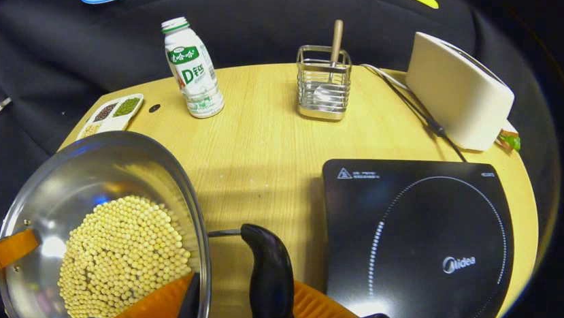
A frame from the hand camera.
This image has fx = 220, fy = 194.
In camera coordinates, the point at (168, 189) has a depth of 16 cm.
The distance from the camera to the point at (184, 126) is 35 cm.
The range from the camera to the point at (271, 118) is 35 cm.
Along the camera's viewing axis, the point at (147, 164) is 16 cm out.
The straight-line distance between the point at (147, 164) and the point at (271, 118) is 23 cm.
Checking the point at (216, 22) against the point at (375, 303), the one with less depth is the point at (375, 303).
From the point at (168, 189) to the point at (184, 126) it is 23 cm.
